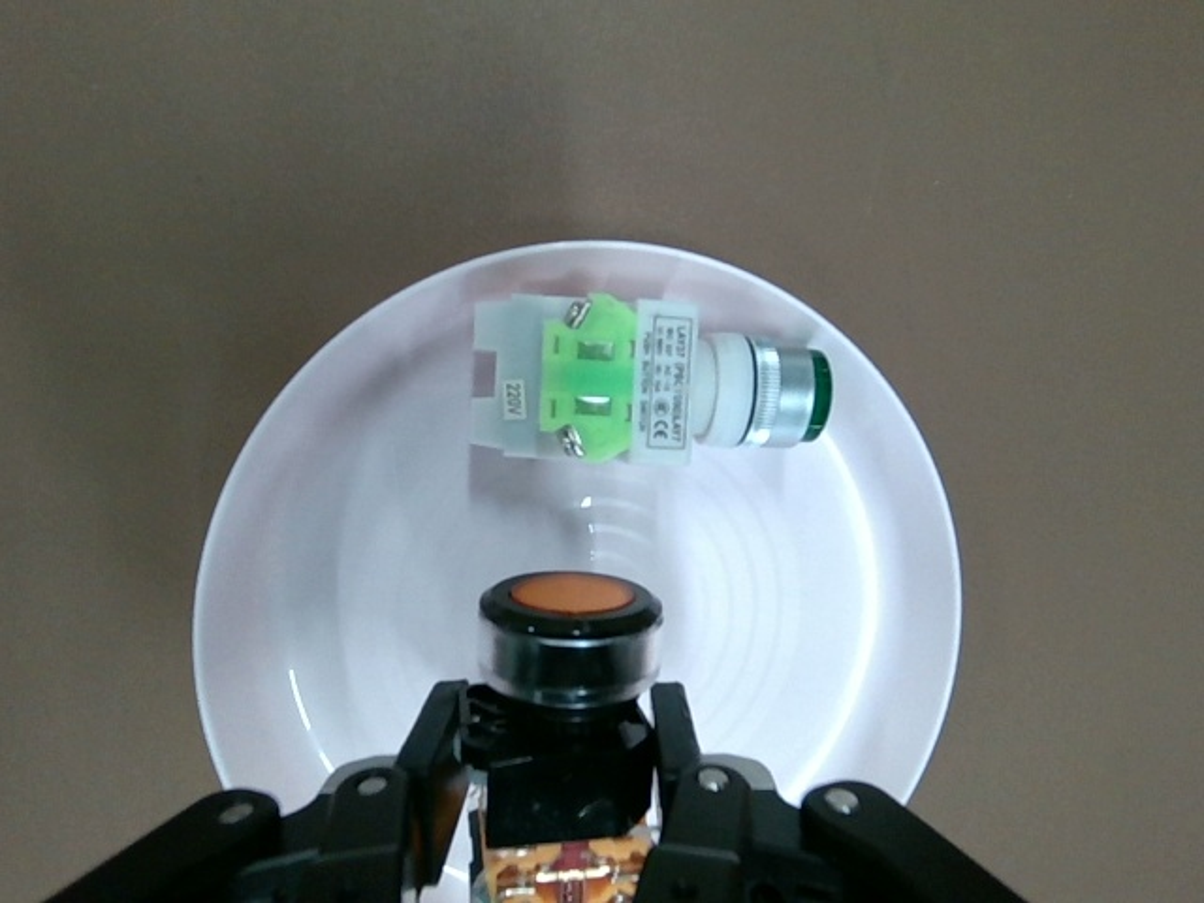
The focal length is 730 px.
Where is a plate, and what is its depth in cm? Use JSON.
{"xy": [800, 565], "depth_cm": 19.0}
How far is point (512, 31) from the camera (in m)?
0.17
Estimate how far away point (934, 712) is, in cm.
18.9
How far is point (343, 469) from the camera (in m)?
0.17
